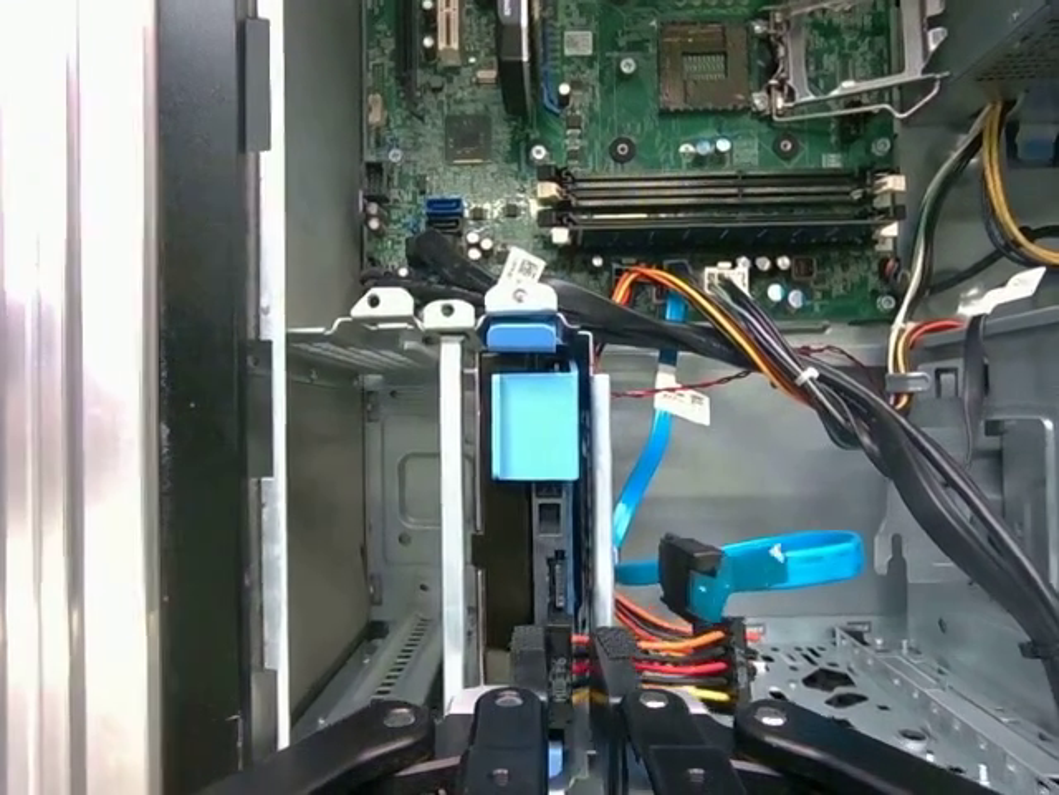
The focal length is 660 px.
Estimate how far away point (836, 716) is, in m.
0.233
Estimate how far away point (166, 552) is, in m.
0.145
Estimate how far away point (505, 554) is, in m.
0.164
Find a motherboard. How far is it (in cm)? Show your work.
Pixel: (712, 100)
Endpoints: (366, 160), (892, 160)
Apparent span = 892 - 366 = 526 px
Physical span ≈ 24.1 cm
Depth = focal length * physical span / apparent span = 660 * 24.1 / 526 = 30.2 cm
